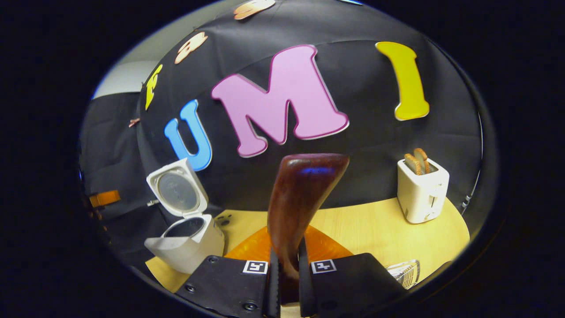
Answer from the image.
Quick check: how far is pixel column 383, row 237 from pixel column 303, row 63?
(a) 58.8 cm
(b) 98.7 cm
a
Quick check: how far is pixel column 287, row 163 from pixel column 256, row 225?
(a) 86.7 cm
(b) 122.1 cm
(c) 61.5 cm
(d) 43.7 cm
c
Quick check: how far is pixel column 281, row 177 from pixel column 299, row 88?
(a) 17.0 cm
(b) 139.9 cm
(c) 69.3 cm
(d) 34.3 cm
d
